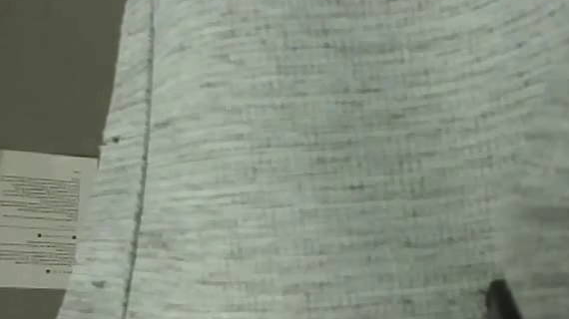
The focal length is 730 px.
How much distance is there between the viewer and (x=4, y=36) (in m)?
1.561

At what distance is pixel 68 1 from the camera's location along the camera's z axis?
1568 millimetres

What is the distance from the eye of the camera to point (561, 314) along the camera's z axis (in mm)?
123

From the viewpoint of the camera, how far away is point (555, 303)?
125 millimetres

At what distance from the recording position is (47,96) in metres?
1.552
